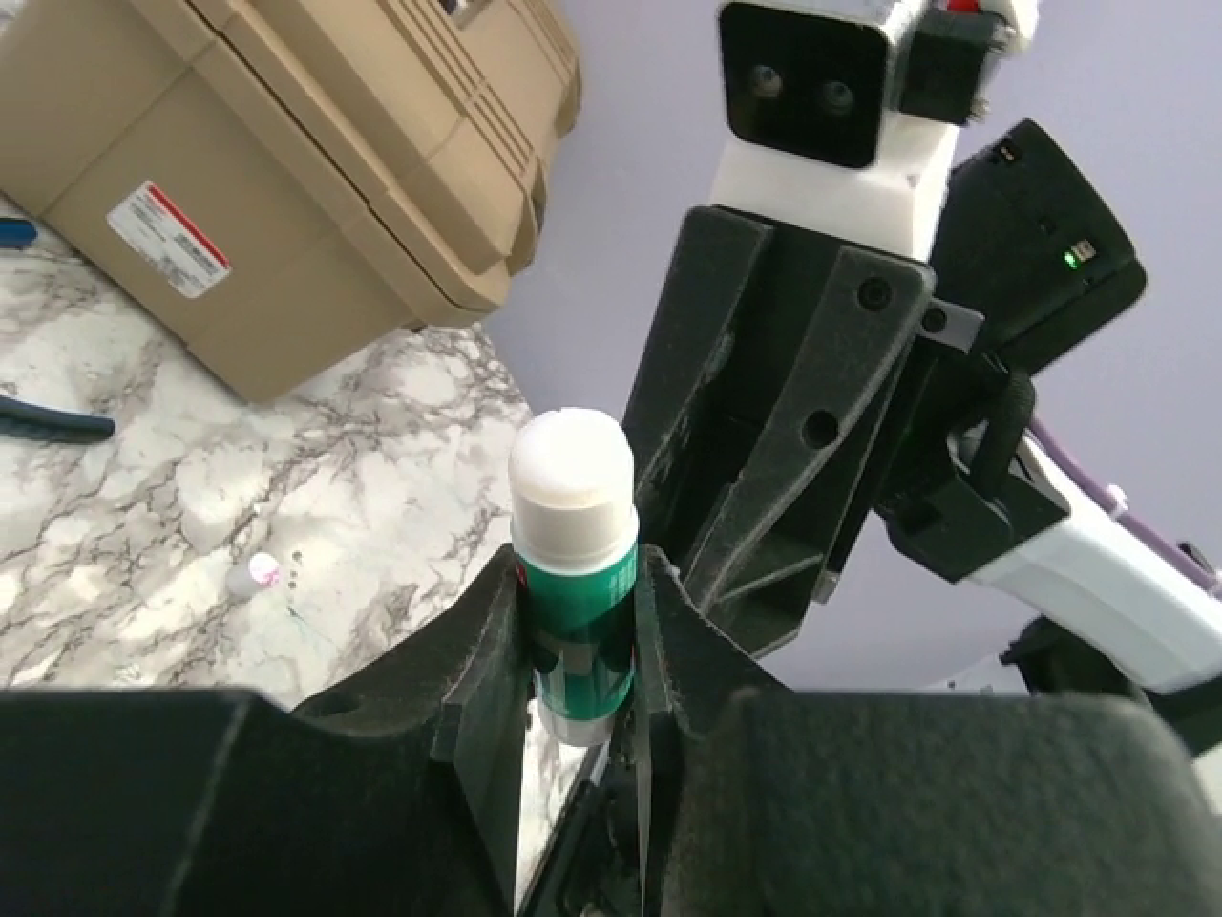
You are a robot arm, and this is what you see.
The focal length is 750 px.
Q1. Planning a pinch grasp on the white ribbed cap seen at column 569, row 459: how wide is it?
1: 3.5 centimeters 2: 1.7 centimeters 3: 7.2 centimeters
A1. 2

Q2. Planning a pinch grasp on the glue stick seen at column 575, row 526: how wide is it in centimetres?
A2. 1.8 centimeters.

